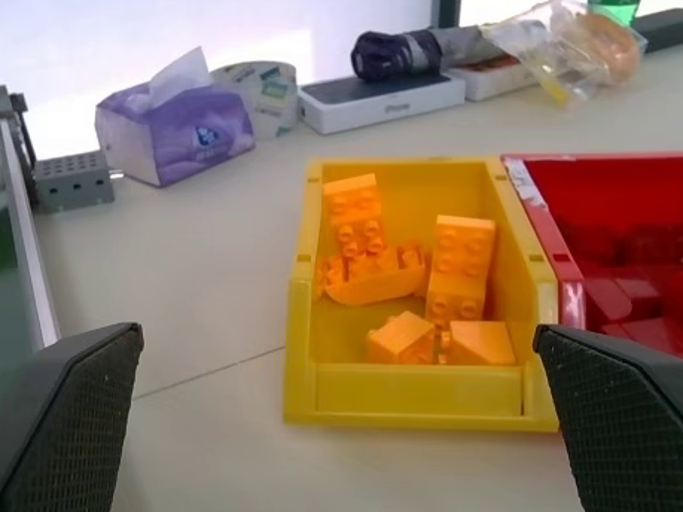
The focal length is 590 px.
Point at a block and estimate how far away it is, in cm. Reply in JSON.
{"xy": [406, 337], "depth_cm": 29.7}
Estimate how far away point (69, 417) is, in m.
0.07
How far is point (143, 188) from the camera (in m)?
0.54
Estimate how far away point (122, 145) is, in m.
0.54
